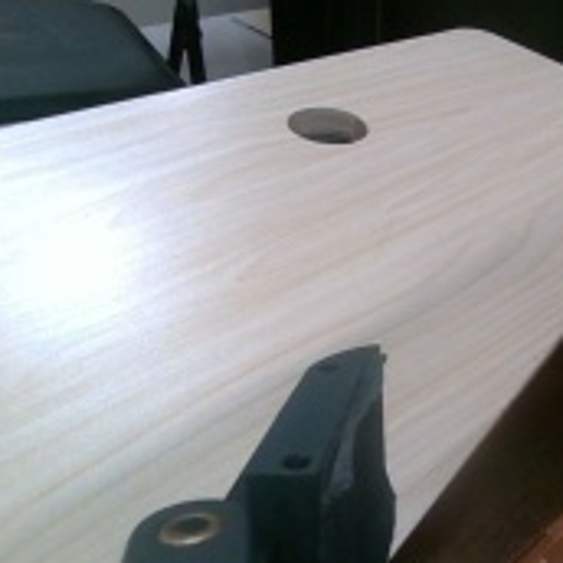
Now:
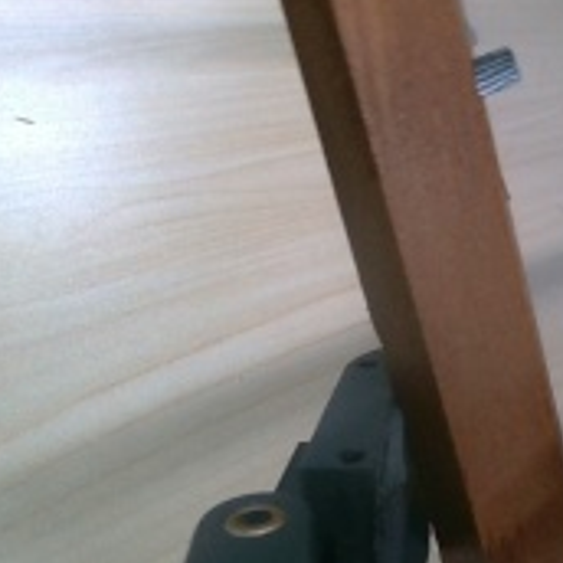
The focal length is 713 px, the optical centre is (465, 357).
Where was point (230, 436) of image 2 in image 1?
[147, 506]
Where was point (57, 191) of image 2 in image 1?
[10, 350]
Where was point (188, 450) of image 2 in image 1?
[115, 521]
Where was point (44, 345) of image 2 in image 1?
[5, 467]
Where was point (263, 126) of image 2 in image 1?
[172, 257]
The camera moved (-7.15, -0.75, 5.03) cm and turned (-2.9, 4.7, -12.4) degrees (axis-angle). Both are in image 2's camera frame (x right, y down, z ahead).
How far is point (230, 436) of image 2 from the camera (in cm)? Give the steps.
Match in image 1: (147, 506)
Lens distortion: small
Corrected for the turn = (147, 506) rotated by (2.9, -4.7, 12.4) degrees = (55, 394)
Shift in x = 55 − 230 = -175 px
Pixels from centre = 55 − 465 = -410 px
Depth = (focal length × move right − pixels from centre × move ahead) ÷ shift = (713 × (-7.15) − (-410) × 5.03) ÷ (-175) = (-5097.95 − (-2062.3)) ÷ (-175) = -3035.65 ÷ (-175) = 17.3 cm
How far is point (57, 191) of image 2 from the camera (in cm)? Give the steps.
Match in image 1: (10, 350)
Lens distortion: small
Corrected for the turn = (10, 350) rotated by (2.9, -4.7, 12.4) degrees = (-62, 202)
Shift in x = -62 − 57 = -119 px
Pixels from centre = -62 − 465 = -527 px
Depth = (focal length × move right − pixels from centre × move ahead) ÷ shift = (713 × (-7.15) − (-527) × 5.03) ÷ (-119) = (-5097.95 − (-2650.81)) ÷ (-119) = -2447.14 ÷ (-119) = 20.6 cm
